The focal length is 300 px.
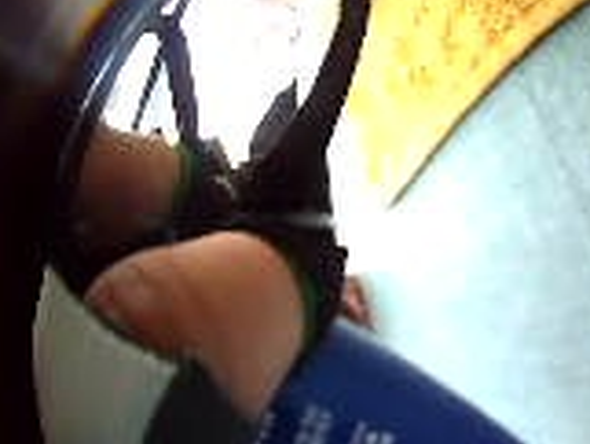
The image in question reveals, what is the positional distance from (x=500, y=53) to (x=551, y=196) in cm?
6.4

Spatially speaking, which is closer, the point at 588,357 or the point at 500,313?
the point at 588,357

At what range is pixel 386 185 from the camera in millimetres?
232

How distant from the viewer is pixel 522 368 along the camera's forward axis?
0.109 metres

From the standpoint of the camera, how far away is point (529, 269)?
9.6 cm

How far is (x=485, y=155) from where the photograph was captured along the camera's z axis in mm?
116

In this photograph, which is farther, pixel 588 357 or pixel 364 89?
pixel 364 89

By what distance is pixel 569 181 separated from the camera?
0.071 meters

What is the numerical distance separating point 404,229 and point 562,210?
146mm

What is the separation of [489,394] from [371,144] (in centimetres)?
21.7

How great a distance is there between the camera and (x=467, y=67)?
0.116 metres

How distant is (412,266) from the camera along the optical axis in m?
0.222

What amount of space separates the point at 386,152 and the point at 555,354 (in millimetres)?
179

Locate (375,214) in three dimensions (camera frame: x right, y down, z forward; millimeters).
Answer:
(73, -6, 276)

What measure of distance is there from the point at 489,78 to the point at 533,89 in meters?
0.022

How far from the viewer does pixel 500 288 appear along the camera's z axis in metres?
0.117

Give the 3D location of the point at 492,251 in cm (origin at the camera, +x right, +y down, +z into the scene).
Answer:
(9.1, 1.2, 11.9)

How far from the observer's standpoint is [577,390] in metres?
0.071

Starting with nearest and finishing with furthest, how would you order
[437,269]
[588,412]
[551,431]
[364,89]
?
[588,412], [551,431], [437,269], [364,89]

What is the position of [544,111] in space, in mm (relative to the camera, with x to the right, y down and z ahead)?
(79, -47, 80)

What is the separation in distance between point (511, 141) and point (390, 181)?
0.125m

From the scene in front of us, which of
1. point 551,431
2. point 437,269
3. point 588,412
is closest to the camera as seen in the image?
point 588,412

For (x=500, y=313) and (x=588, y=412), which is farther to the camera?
(x=500, y=313)
